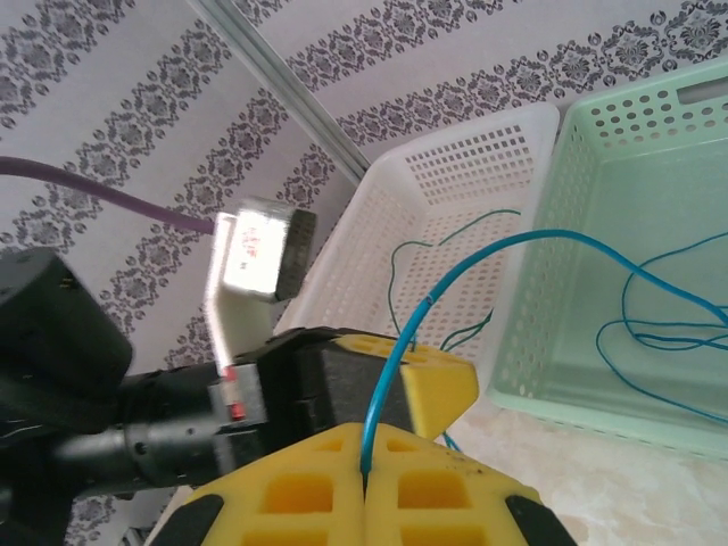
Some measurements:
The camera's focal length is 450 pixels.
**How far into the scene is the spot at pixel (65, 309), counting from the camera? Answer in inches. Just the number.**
7

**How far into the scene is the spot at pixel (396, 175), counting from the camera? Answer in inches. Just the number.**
25

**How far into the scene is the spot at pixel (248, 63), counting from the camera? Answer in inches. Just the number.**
29

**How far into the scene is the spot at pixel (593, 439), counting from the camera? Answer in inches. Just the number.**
14

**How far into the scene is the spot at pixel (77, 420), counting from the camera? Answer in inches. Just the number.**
7

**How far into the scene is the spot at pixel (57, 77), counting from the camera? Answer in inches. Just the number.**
23

